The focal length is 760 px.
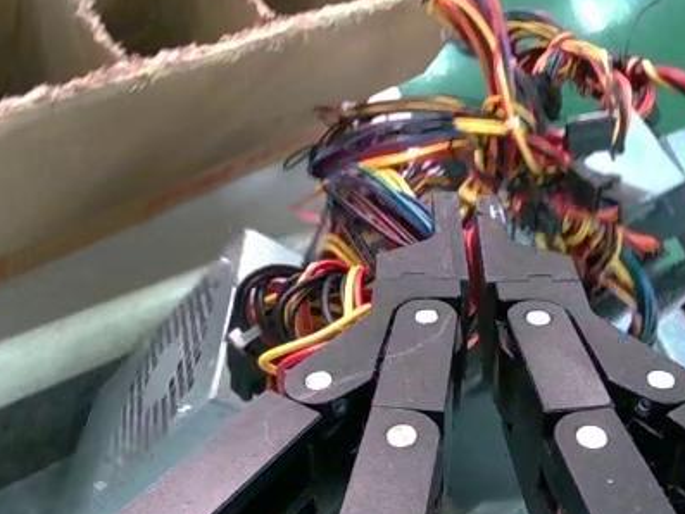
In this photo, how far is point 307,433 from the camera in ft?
0.311

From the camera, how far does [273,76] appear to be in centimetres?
41.6

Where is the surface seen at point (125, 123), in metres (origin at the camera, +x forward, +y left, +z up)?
(0.366, 0.102, 0.064)

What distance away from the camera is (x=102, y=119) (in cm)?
35.0

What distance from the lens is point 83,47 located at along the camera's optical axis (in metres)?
0.375

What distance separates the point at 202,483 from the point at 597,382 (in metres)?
0.051

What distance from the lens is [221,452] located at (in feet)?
0.297

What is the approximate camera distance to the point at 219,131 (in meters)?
0.449

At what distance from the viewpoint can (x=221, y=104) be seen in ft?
1.338

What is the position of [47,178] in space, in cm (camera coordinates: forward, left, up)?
(37.3, 14.0, 3.8)

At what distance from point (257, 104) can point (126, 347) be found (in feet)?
0.522

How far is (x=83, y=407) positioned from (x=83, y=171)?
4.64 inches

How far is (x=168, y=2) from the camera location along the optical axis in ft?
1.461

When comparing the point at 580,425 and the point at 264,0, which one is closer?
the point at 580,425

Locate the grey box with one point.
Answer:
(171, 368)

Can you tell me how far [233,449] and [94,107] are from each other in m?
0.277

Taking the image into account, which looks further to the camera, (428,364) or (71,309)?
(71,309)
